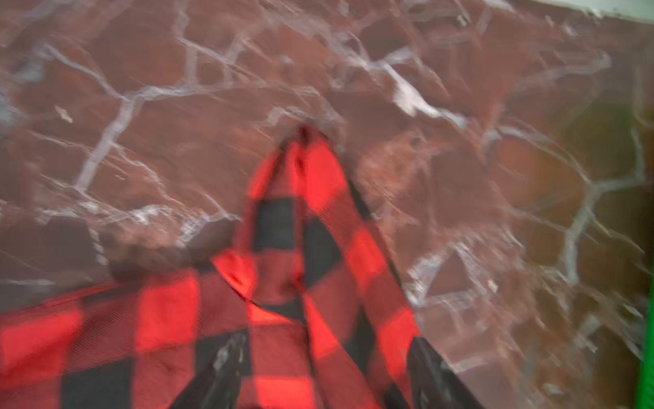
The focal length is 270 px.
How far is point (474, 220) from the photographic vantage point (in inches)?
9.38

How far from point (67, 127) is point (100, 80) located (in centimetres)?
4.3

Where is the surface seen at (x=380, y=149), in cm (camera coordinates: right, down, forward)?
(4.5, -4.4, 23.1)

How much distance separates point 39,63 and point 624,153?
0.498 m

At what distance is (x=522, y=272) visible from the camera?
242mm

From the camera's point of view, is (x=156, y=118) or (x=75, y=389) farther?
(x=156, y=118)

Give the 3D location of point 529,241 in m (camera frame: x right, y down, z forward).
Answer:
(0.175, 0.029, 0.242)

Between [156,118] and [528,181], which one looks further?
[528,181]

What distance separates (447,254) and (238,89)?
218 mm

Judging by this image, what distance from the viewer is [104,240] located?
0.705 feet

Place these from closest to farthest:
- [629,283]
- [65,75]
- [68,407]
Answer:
[68,407], [65,75], [629,283]

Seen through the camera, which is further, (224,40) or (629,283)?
(629,283)

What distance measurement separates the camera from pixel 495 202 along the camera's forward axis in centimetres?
23.9

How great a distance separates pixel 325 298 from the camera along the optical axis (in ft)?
0.644

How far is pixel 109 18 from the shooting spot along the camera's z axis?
0.698ft

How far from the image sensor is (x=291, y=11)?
0.732ft

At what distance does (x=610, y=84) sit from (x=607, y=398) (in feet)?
0.843

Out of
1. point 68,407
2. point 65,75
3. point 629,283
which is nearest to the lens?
point 68,407

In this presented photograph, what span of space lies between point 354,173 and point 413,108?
73 millimetres

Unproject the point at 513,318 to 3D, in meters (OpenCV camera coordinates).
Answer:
(0.160, 0.091, 0.242)

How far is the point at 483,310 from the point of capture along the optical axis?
0.240 metres

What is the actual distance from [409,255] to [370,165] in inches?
3.08

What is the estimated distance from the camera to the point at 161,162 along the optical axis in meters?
0.217
